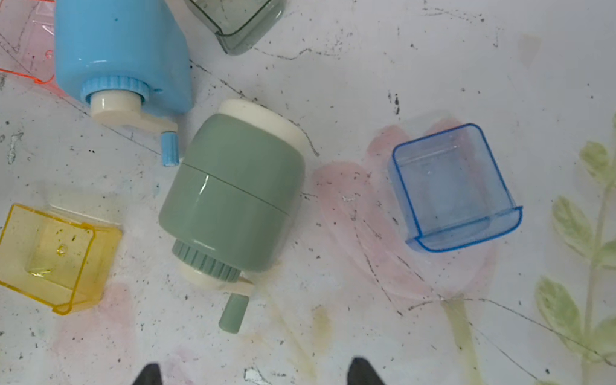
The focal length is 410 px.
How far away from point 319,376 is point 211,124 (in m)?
0.151

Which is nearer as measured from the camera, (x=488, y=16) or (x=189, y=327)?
(x=189, y=327)

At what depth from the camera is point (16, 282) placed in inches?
9.70

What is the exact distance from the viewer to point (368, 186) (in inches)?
10.21

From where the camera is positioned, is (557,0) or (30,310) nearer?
(30,310)

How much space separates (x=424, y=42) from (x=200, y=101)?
0.151 metres

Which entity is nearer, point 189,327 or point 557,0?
point 189,327

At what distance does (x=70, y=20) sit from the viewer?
0.592 feet

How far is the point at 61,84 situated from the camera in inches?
7.44

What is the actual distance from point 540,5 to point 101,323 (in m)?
0.335

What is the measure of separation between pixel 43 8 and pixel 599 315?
1.315ft

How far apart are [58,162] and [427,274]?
0.809 feet

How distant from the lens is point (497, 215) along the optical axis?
0.836 feet

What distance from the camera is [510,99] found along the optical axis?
26.7cm

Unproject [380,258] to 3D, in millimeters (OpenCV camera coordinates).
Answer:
(41, 35, 255)

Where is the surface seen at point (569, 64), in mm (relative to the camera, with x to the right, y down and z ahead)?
(158, -75, 270)

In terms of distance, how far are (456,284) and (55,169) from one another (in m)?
0.263

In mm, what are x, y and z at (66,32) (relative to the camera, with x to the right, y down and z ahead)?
(-120, -74, 181)

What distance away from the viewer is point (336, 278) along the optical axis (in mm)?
253

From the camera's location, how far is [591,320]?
25.4 centimetres

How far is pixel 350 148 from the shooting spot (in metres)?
0.262
